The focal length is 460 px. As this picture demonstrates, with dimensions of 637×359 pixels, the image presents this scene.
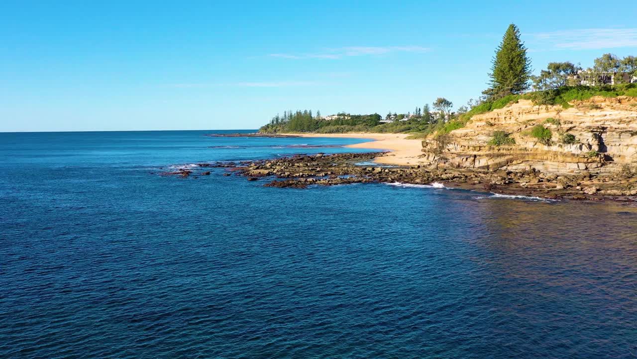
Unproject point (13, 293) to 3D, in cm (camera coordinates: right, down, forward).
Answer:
(-2134, 796, 3225)

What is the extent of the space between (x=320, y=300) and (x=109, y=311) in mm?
13542

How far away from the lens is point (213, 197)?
70.8 meters

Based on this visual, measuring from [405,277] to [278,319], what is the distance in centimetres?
1138

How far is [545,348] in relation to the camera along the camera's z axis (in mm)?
24891

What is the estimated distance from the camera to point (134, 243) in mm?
44625

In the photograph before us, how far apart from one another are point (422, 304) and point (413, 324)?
3025 mm

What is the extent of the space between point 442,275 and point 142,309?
70.9 feet

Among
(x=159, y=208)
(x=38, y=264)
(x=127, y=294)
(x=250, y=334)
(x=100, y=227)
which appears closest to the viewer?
(x=250, y=334)

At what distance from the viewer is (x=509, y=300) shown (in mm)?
30766

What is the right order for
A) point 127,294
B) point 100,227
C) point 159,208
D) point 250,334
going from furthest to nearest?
point 159,208, point 100,227, point 127,294, point 250,334

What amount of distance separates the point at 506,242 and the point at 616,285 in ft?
39.2

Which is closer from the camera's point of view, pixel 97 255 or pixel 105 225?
pixel 97 255

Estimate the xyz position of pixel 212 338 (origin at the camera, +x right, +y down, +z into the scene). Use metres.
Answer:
(-6.02, 9.01, 26.09)

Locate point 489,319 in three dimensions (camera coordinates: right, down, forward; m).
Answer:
(10.49, 8.54, 28.17)

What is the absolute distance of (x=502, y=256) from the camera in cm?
4009

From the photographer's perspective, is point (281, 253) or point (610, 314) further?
point (281, 253)

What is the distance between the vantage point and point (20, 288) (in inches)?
1300

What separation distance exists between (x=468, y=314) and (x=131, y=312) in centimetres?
2126

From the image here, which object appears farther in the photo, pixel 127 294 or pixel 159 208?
pixel 159 208

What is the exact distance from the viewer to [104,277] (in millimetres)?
35000

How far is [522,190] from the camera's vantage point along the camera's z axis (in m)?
70.5

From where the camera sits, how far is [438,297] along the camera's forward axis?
31422mm
